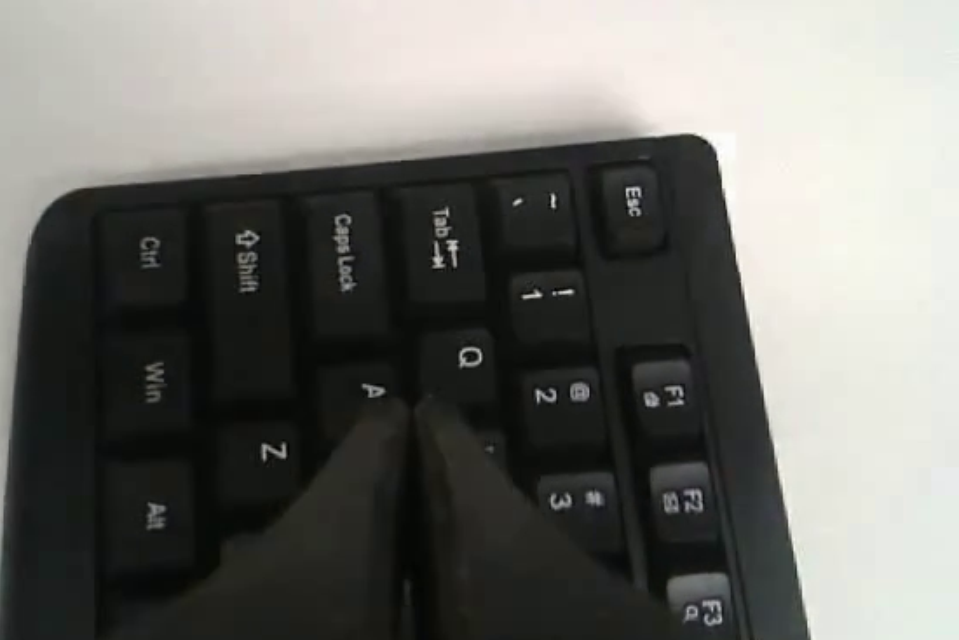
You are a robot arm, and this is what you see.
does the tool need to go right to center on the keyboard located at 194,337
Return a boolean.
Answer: false
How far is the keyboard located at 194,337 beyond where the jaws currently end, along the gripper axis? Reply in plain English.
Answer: Roughly 5 cm.
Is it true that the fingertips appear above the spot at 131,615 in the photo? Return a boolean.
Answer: True.
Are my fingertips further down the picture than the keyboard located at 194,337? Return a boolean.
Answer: True.
